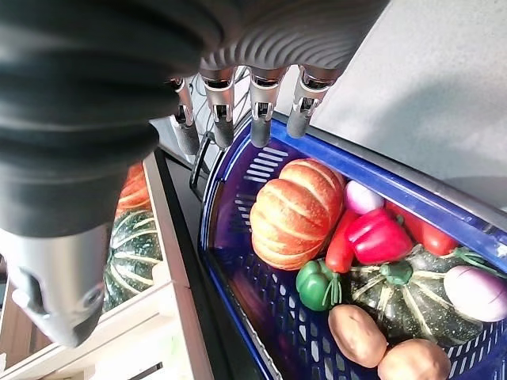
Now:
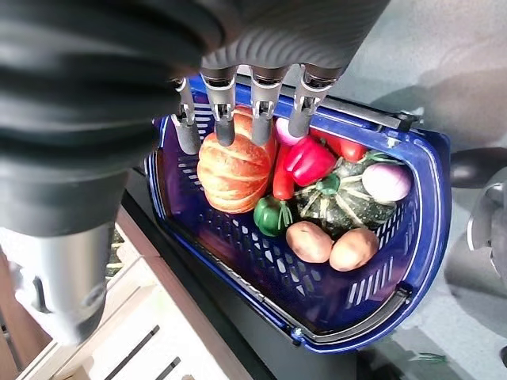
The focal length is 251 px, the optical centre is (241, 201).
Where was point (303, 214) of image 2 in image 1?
[355, 297]
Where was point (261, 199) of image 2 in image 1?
[309, 261]
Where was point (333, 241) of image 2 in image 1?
[389, 344]
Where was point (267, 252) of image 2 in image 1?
[302, 327]
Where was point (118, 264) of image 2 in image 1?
[149, 281]
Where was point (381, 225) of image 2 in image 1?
[457, 345]
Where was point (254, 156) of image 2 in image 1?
[314, 214]
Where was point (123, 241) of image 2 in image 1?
[161, 259]
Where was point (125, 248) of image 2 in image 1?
[161, 267]
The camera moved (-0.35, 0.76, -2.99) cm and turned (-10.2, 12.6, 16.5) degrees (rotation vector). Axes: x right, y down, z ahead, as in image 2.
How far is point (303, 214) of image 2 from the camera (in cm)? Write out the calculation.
Same point in image 1: (355, 297)
Lens distortion: small
With the camera's turn undone = (355, 297) rotated by (10.2, -12.6, -16.5) degrees = (305, 219)
Parallax in y = 219 - 214 = 5 px, too small to triangulate
Depth by eye ≈ 54.5 cm
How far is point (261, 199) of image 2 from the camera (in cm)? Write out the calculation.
Same point in image 1: (309, 261)
Lens distortion: small
With the camera's turn undone = (309, 261) rotated by (10.2, -12.6, -16.5) degrees = (259, 202)
Parallax in y = 202 - 199 = 3 px, too small to triangulate
Depth by eye ≈ 56.4 cm
